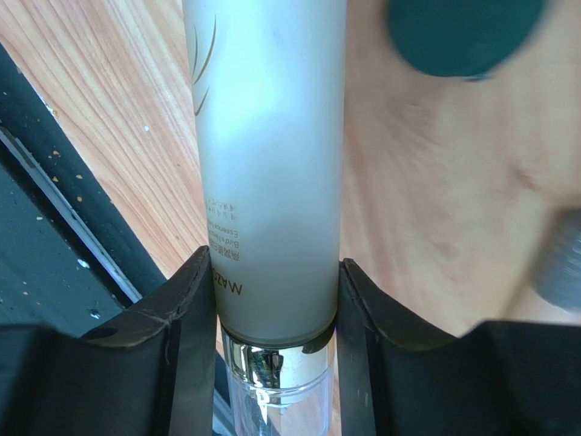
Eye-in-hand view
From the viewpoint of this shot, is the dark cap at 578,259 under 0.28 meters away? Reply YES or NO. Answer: YES
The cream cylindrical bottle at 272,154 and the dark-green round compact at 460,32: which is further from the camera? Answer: The dark-green round compact
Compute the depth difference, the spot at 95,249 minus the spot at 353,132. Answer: Roughly 0.044 meters
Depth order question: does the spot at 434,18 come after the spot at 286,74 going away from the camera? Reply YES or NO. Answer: YES
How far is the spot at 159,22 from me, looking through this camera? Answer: Roughly 0.155 meters
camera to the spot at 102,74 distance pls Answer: Roughly 0.166 meters
